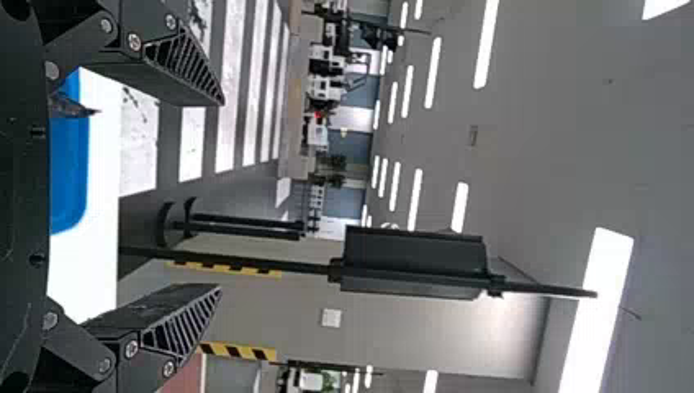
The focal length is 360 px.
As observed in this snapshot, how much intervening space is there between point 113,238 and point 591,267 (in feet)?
7.85

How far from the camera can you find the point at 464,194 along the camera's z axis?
4.14 metres

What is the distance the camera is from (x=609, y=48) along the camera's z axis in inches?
84.98

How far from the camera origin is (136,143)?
1.81 m

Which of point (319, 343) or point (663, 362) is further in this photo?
point (319, 343)

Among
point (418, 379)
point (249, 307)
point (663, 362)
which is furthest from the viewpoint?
point (418, 379)

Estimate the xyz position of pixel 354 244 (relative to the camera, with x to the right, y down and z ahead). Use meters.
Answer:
(0.031, 0.240, 1.694)

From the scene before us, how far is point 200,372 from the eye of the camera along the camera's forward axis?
314.0cm

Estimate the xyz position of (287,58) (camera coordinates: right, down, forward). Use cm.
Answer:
(-101.8, -229.8, 594.6)

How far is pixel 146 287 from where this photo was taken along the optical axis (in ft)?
6.79

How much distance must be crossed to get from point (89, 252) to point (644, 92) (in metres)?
2.47

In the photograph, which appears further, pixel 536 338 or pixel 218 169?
pixel 218 169

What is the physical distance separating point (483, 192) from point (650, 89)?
1.90 m

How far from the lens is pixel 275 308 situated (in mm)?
2378

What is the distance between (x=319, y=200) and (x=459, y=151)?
6635 millimetres

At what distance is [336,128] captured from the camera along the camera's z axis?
10798 mm

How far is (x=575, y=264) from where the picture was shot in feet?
7.36

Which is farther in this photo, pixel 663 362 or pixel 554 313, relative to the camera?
pixel 554 313

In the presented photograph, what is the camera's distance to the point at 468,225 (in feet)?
12.95

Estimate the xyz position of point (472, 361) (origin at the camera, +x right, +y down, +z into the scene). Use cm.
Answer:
(87.2, 117.0, 246.9)

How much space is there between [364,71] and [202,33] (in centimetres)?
838.0

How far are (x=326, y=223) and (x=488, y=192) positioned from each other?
7.63m

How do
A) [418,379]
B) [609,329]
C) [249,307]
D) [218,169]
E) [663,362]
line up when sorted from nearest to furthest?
[663,362], [609,329], [249,307], [218,169], [418,379]
